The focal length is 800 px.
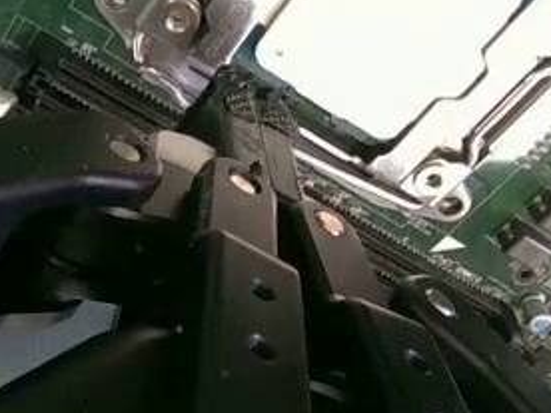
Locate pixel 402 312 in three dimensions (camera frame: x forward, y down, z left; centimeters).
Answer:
(11.9, 1.5, -1.8)

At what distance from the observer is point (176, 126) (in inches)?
7.00

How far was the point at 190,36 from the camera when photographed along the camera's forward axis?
162 mm

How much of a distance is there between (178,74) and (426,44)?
0.05 m

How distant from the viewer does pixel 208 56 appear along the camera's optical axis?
16.4 cm

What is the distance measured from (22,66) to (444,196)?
0.10 m

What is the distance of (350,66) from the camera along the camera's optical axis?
16.6cm

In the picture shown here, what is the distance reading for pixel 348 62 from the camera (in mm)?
165

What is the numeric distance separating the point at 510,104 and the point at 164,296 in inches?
4.12

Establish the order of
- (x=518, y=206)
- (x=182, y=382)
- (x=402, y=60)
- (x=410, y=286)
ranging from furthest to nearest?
(x=518, y=206)
(x=402, y=60)
(x=410, y=286)
(x=182, y=382)

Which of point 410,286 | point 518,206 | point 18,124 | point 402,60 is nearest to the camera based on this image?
point 18,124

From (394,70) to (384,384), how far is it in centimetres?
9.2

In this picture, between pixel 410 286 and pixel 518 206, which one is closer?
pixel 410 286

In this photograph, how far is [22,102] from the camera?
16.2 cm

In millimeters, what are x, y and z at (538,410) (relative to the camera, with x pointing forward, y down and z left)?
(108, 26, -34)

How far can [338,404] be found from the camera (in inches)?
3.70

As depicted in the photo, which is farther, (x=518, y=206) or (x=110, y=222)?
(x=518, y=206)

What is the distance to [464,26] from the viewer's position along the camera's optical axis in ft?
0.54

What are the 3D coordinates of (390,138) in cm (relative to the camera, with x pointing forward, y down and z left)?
(17.8, -1.5, -2.5)

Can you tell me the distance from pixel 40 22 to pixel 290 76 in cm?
5.4

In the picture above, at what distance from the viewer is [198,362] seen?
7.7 cm
